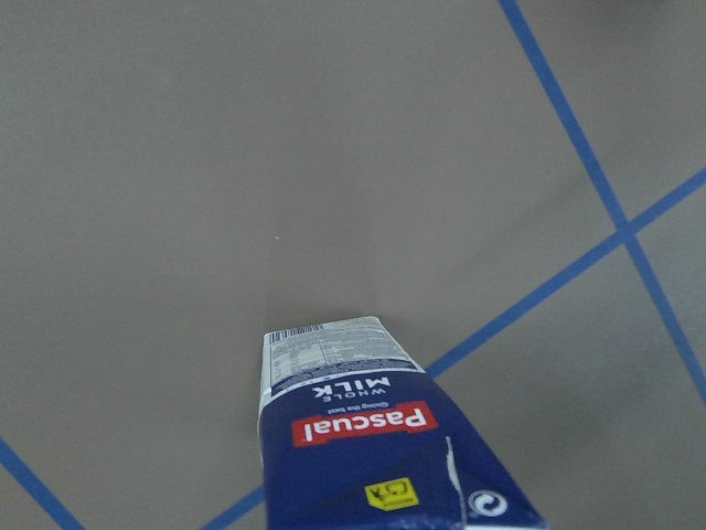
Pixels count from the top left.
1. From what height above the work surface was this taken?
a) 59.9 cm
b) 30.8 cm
b)
